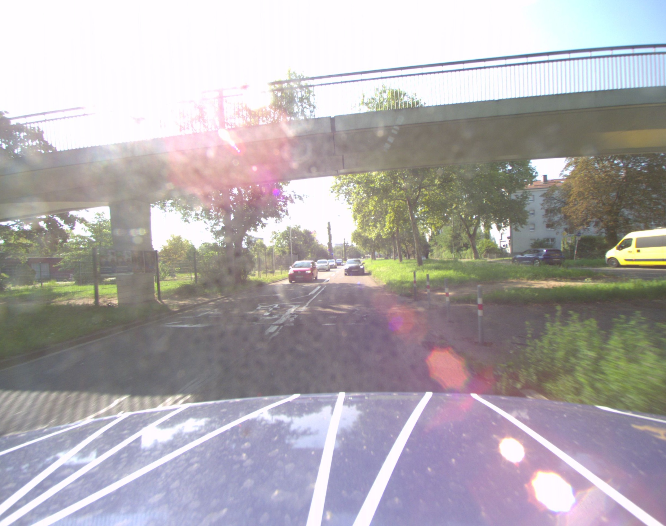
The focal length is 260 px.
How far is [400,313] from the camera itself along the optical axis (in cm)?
872

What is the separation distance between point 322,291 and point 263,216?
5521 millimetres

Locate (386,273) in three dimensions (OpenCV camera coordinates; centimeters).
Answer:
(478, 92, 2247)

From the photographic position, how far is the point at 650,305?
619 cm

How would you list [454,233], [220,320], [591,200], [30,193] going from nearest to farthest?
1. [220,320]
2. [30,193]
3. [591,200]
4. [454,233]

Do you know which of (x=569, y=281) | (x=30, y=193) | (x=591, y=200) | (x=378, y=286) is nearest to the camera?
(x=30, y=193)

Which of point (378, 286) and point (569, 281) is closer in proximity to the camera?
point (569, 281)

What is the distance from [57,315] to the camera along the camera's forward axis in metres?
6.80

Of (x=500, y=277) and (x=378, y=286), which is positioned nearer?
(x=500, y=277)

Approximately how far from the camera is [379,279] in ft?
65.4

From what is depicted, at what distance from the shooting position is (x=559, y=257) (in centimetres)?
1876

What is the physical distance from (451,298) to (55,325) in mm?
12090

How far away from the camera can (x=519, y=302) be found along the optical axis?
7744mm

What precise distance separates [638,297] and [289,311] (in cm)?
992

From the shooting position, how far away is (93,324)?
6.64 meters

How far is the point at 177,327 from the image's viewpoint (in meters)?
6.81

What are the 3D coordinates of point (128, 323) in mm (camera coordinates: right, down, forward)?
(-5111, 1521, 6647)

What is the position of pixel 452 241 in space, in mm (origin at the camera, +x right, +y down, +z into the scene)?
(29592, -5315, 62697)

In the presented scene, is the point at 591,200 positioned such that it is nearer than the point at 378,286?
No

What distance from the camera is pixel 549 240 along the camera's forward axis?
155 ft

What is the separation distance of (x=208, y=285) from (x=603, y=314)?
48.9 ft

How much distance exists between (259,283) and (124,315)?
9180mm

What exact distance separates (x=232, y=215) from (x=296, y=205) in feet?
14.4
